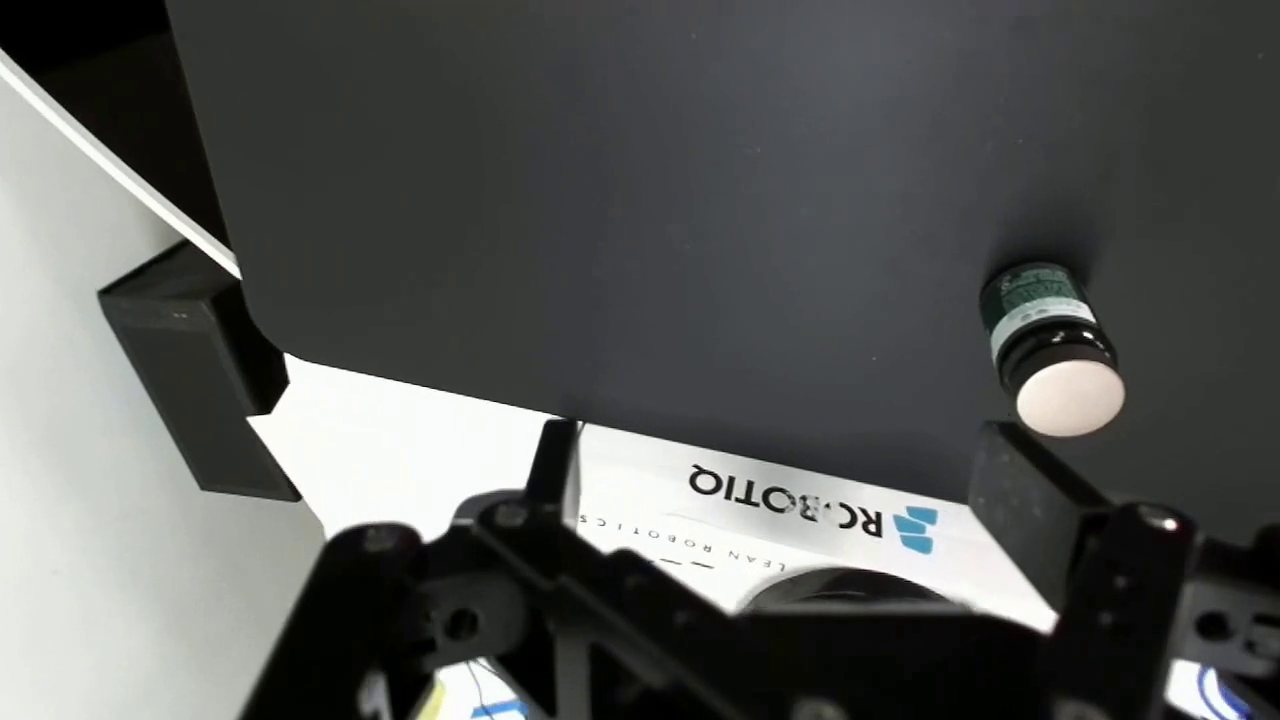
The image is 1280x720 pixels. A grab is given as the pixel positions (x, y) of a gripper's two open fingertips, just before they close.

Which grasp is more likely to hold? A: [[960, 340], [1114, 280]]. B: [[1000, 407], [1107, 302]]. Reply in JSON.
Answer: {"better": "B", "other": "slips"}

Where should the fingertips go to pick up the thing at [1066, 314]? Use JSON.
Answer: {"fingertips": [[982, 386], [1133, 340]]}

